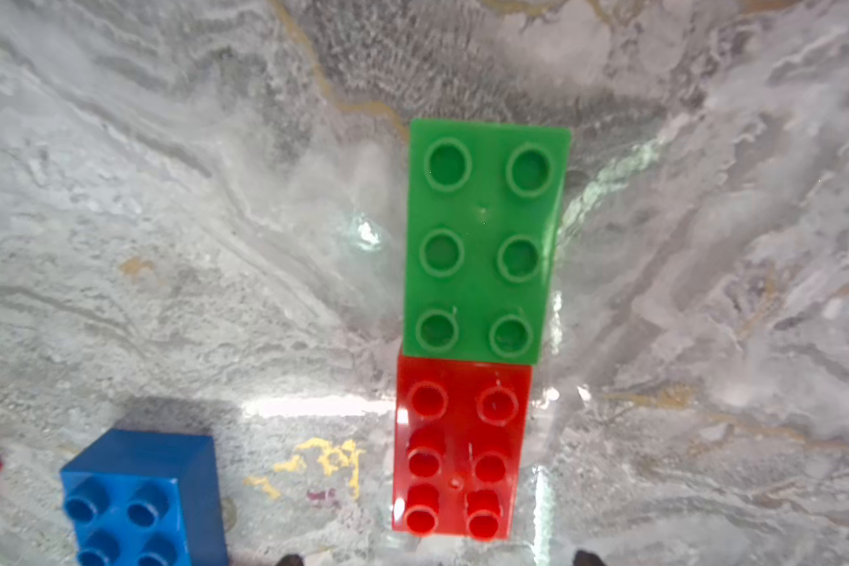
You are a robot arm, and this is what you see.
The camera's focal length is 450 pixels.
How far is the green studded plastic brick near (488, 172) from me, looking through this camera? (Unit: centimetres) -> 8.9 cm
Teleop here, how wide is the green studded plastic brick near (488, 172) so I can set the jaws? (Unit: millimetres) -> 30 mm
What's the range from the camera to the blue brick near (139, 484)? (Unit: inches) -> 4.7 in
